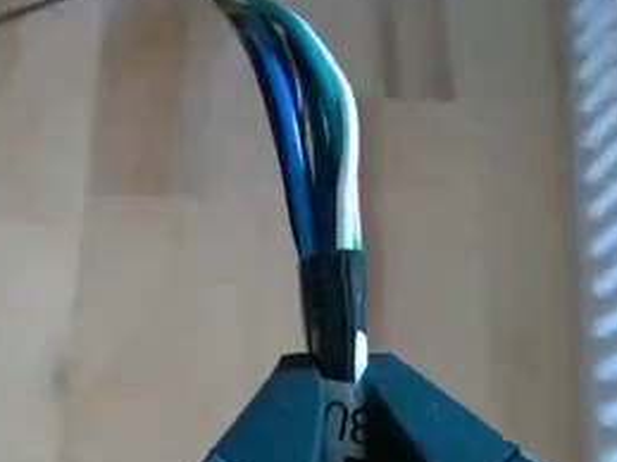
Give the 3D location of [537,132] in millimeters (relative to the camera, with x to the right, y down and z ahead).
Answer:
(86, -37, 299)

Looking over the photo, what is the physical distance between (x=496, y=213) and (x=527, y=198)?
1.5 centimetres

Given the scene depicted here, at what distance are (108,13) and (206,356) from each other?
134 millimetres

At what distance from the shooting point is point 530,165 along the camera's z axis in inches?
11.49

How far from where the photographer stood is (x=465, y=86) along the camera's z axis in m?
0.30

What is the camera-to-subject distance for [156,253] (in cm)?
24.9

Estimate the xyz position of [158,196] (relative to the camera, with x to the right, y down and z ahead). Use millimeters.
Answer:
(-50, -11, 257)

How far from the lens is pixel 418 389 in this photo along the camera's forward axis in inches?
3.58

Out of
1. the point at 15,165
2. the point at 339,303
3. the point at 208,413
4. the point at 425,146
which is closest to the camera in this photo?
the point at 339,303

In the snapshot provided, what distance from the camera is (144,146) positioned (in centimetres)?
26.4

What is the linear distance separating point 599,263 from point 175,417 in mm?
159

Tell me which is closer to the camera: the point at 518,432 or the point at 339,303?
the point at 339,303

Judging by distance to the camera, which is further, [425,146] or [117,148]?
[425,146]

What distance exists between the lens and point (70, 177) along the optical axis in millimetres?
253

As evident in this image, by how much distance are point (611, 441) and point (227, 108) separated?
172mm

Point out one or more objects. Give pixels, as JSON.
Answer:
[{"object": "cables", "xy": [301, 94]}]

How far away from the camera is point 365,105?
288 millimetres

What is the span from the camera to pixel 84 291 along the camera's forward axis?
23.9 centimetres
